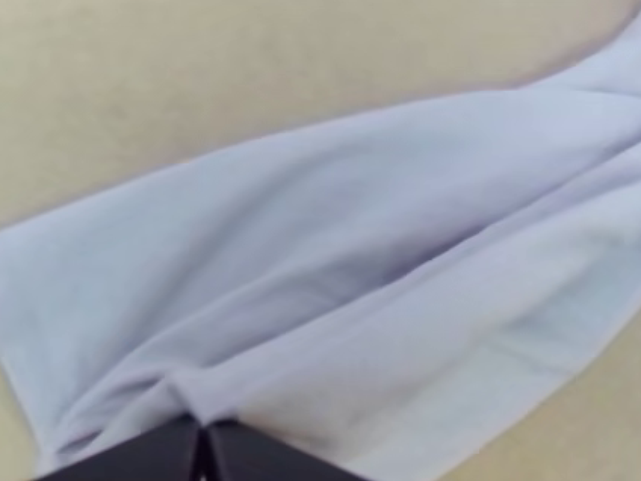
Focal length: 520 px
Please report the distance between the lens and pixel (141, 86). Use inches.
Approximately 9.0 in.
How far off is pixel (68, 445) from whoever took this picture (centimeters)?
Approximately 19.1 cm.
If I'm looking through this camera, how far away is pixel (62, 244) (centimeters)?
Approximately 20.6 cm.
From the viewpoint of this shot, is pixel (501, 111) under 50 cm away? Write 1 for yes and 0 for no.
1
